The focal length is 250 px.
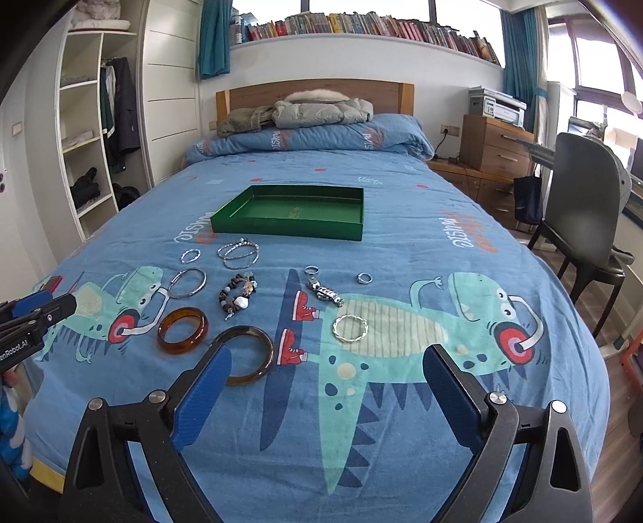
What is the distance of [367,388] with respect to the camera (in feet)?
0.742

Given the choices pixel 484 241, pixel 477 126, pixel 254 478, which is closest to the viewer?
pixel 254 478

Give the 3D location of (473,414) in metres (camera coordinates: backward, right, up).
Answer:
(-0.061, 0.047, -0.046)

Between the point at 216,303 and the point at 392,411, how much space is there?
26.0cm

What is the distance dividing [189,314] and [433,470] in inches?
13.42

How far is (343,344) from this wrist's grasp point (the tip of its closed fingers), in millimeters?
146

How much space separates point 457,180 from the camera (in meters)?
1.493

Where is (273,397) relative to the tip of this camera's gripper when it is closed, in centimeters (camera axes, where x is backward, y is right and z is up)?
(-8.9, -5.4, -8.4)

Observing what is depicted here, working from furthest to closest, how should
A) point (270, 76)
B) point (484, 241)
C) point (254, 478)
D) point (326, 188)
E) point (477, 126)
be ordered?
point (270, 76), point (477, 126), point (326, 188), point (484, 241), point (254, 478)

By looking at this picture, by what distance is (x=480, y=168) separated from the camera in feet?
4.712

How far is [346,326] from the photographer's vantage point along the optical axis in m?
0.289

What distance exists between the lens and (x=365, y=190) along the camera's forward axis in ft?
2.282

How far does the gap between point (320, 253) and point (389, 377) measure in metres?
0.232

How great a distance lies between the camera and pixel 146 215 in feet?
2.024

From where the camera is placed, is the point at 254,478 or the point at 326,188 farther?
the point at 326,188

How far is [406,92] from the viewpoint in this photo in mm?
1439

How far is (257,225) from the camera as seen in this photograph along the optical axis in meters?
0.448

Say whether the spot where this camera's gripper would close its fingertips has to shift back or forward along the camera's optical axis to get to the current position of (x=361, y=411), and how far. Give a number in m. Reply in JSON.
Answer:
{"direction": "forward", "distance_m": 0.080}

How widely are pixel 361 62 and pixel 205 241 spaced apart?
1888 millimetres

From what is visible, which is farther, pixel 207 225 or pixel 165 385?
pixel 207 225

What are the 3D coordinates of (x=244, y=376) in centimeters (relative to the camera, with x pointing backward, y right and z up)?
(-23.2, -8.7, -10.6)

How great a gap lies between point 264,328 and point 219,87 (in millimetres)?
2224

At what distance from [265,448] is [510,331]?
32.1 cm

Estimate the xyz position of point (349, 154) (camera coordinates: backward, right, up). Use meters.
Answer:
(-1.209, 0.117, 0.637)

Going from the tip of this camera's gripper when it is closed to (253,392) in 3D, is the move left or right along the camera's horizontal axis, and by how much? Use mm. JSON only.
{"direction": "left", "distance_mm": 75}

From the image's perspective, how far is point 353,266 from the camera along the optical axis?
0.376 metres
